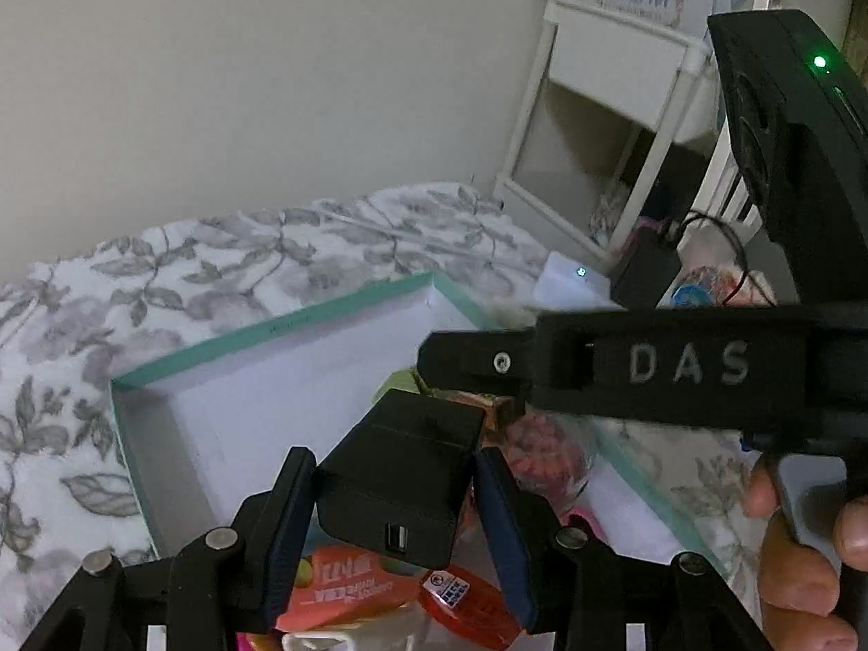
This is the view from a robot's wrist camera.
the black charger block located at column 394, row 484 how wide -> Somewhere near 38 millimeters.
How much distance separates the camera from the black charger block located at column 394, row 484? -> Close to 106 millimeters.
